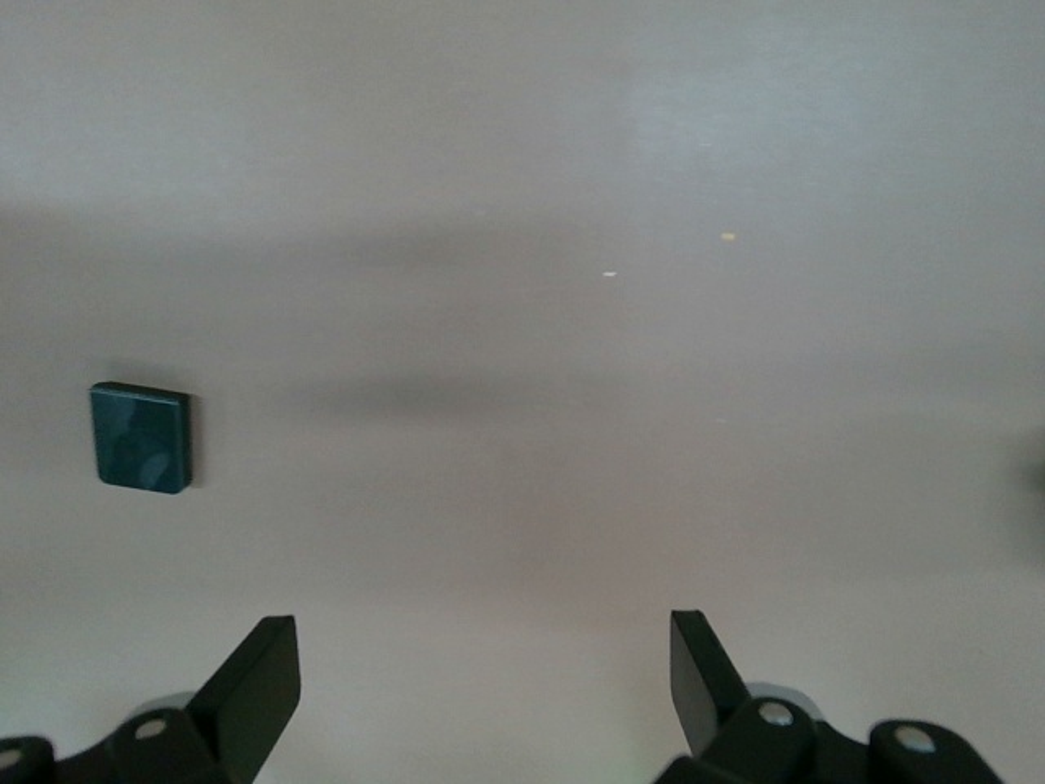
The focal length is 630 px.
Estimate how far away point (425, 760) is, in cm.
60.0
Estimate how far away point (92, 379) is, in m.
0.496
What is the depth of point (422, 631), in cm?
55.0
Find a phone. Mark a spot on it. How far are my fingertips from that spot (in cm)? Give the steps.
Where the fingertips would meet: at (485, 624), depth ≈ 16.4 cm
Phone: at (142, 436), depth ≈ 49.0 cm
Ahead = object depth − fingertip depth = 49.0 − 16.4 = 32.6 cm
Right of the fingertips ≈ -28.9 cm
Down from the fingertips ≈ -2.7 cm
Distance = √(ahead² + right² + down²) = √(32.6² + (-28.9)² + (-2.7)²) = 43.6 cm
